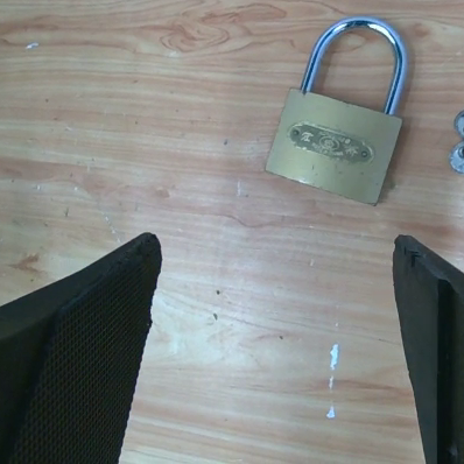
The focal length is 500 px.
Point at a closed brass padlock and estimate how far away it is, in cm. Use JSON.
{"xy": [335, 152], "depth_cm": 27.6}
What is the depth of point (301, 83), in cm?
29.5
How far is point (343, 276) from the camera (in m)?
0.288
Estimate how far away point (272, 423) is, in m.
0.295
